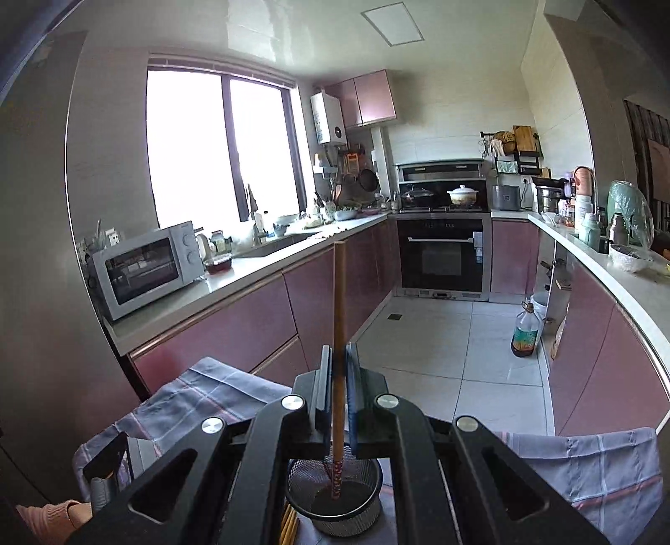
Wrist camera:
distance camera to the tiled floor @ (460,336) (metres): 1.67
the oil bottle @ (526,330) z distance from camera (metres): 1.23
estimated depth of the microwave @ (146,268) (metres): 0.76
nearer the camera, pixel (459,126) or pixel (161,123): pixel (161,123)
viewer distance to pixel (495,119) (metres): 1.73
